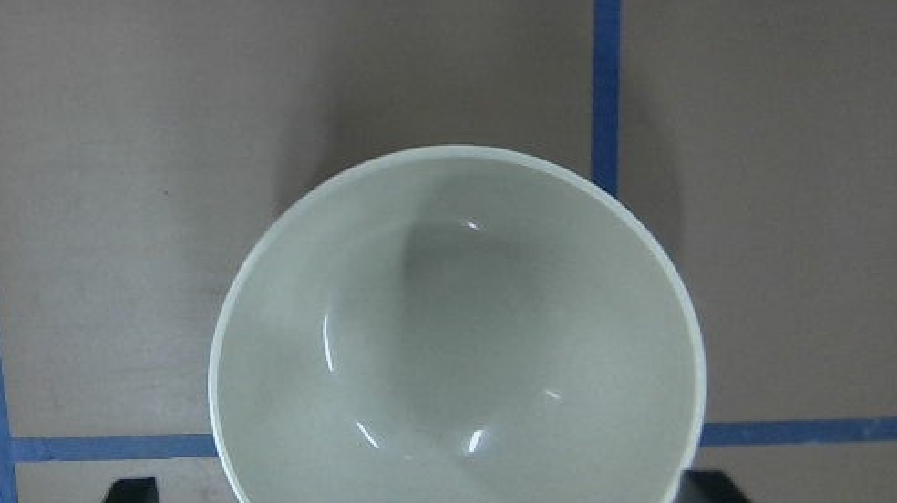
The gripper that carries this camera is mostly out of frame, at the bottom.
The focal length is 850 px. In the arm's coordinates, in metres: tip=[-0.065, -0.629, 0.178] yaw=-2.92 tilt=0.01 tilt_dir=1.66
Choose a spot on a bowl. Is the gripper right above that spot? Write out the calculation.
Bowl: at (458, 378)
Going straight down, the gripper lands at: (384, 286)
Offset right in the image ~ 0.028 m
Offset up in the image ~ -0.038 m
Image right, in the arm's axes = (cos(yaw), sin(yaw)) = (cos(-2.92), sin(-2.92)) = (-0.976, -0.220)
Image up, in the arm's axes = (-sin(yaw), cos(yaw)) = (0.220, -0.976)
Move = offset right * image right + offset up * image up = 0.028 * (-0.976, -0.220) + (-0.038) * (0.220, -0.976) = (-0.036, 0.031) m
Goal = tip + move = (-0.065, -0.629) + (-0.036, 0.031) = (-0.101, -0.598) m
Length of the move = sqrt((-0.036)**2 + 0.031**2) = 0.048 m
Lined up (within 0.02 m)? 0.048 >= 0.02, so no
